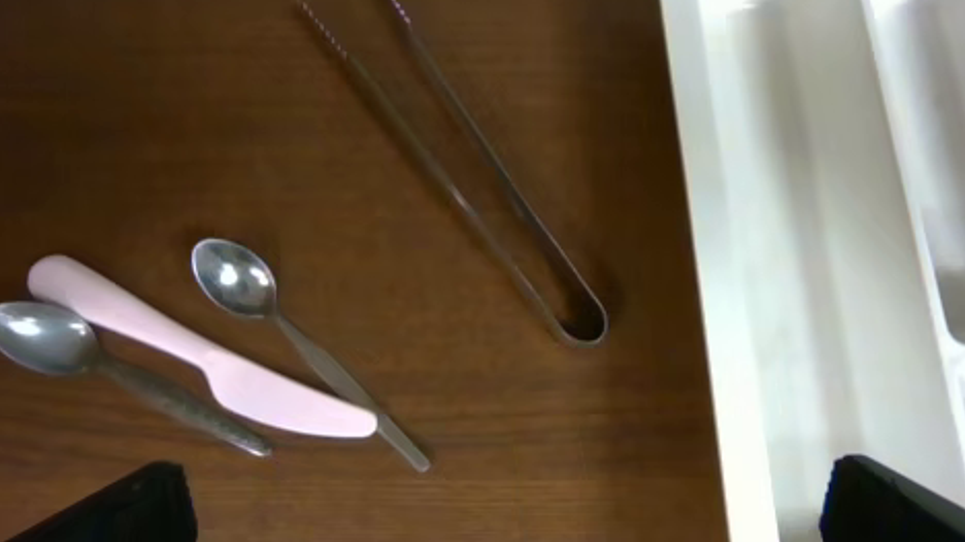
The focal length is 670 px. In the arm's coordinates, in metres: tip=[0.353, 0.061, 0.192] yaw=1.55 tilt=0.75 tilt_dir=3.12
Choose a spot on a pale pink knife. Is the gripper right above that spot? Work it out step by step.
Pale pink knife: at (260, 394)
Going straight down, the gripper lands at: (509, 473)
Offset right in the image: about -0.109 m
Offset up in the image: about 0.032 m
Image right, in the arm's axes = (cos(yaw), sin(yaw)) = (cos(1.55), sin(1.55)) = (0.021, 1.000)
Image up, in the arm's axes = (-sin(yaw), cos(yaw)) = (-1.000, 0.021)
Move = offset right * image right + offset up * image up = -0.109 * (0.021, 1.000) + 0.032 * (-1.000, 0.021) = (-0.034, -0.108) m
Goal = tip + move = (0.353, 0.061) + (-0.034, -0.108) = (0.319, -0.047) m
Length of the move = sqrt((-0.034)^2 + (-0.108)^2) = 0.113 m
Lined up (within 0.02 m)? 0.113 >= 0.02, so no
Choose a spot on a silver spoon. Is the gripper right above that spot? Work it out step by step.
Silver spoon: at (38, 330)
Going straight down, the gripper lands at: (509, 473)
Offset right in the image: about -0.201 m
Offset up in the image: about 0.056 m
Image right, in the arm's axes = (cos(yaw), sin(yaw)) = (cos(1.55), sin(1.55)) = (0.021, 1.000)
Image up, in the arm's axes = (-sin(yaw), cos(yaw)) = (-1.000, 0.021)
Move = offset right * image right + offset up * image up = -0.201 * (0.021, 1.000) + 0.056 * (-1.000, 0.021) = (-0.060, -0.200) m
Goal = tip + move = (0.353, 0.061) + (-0.060, -0.200) = (0.293, -0.139) m
Length of the move = sqrt((-0.060)^2 + (-0.200)^2) = 0.209 m
Lined up (within 0.02 m)? 0.209 >= 0.02, so no
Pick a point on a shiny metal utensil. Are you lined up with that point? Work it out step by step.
Shiny metal utensil: at (582, 330)
Going straight down, the gripper lands at: (509, 473)
Offset right in the image: about 0.033 m
Offset up in the image: about 0.062 m
Image right, in the arm's axes = (cos(yaw), sin(yaw)) = (cos(1.55), sin(1.55)) = (0.021, 1.000)
Image up, in the arm's axes = (-sin(yaw), cos(yaw)) = (-1.000, 0.021)
Move = offset right * image right + offset up * image up = 0.033 * (0.021, 1.000) + 0.062 * (-1.000, 0.021) = (-0.061, 0.034) m
Goal = tip + move = (0.353, 0.061) + (-0.061, 0.034) = (0.292, 0.095) m
Length of the move = sqrt((-0.061)^2 + 0.034^2) = 0.070 m
Lined up (within 0.02 m)? 0.070 >= 0.02, so no
